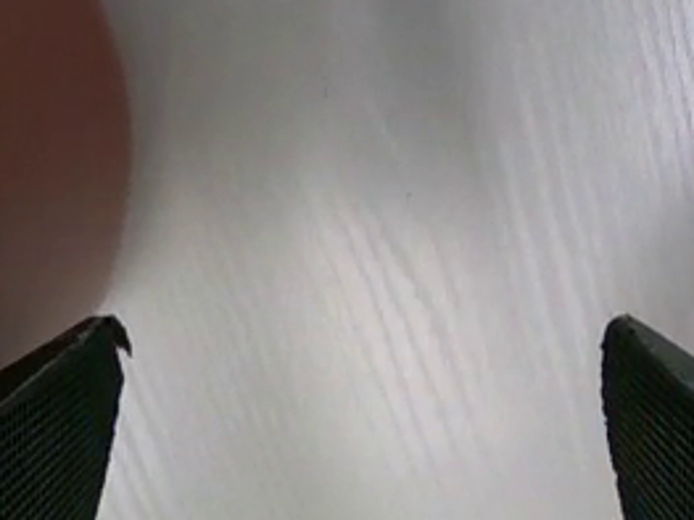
Q: Estimate the distance from the camera to the spot at [257, 9]. [centimetres] A rough figure will do. Digits only.
A: 20
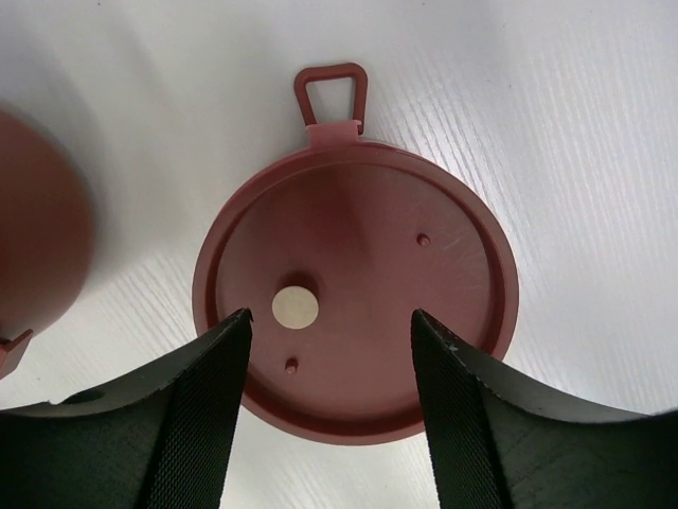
Q: Estimate the distance from the camera to the spot at [404, 476]. [centimetres] A rough figure will do. Digits only.
A: 30
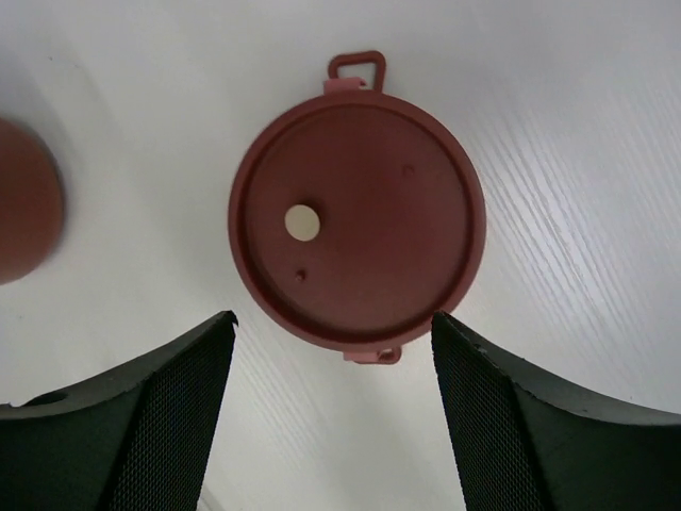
Q: Estimate the distance from the camera to the spot at [505, 87]. [centimetres] A rough figure will do. Digits only.
A: 26
